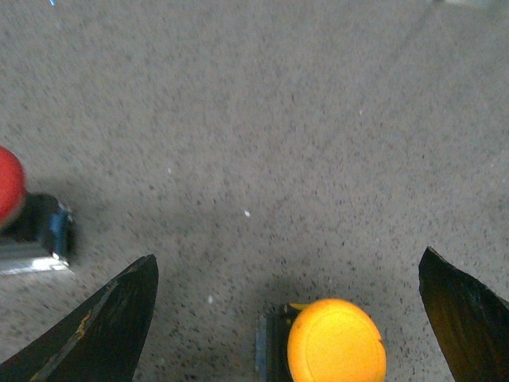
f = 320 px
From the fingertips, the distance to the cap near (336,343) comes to 0.030 metres.
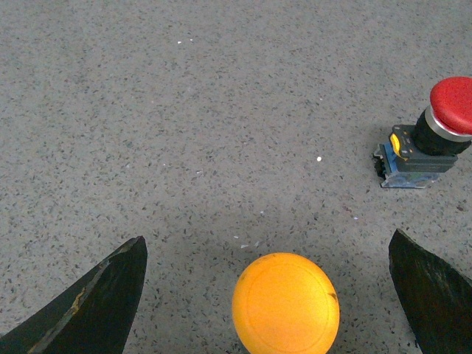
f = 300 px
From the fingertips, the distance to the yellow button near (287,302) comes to 0.021 metres.
